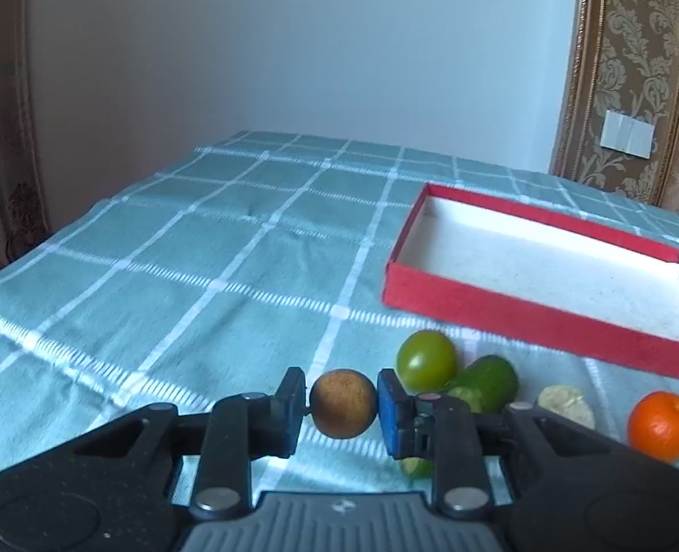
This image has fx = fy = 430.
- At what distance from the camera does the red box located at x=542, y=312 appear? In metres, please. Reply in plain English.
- Its depth is about 0.245 metres.
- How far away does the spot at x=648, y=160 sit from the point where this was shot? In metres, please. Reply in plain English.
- It's about 0.832 metres away.
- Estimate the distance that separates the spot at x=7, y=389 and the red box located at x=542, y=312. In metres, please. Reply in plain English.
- About 0.327 metres.
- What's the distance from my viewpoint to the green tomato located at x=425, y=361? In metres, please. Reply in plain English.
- 0.206 metres or so.
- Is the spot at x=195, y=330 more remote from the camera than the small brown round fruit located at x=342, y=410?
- yes
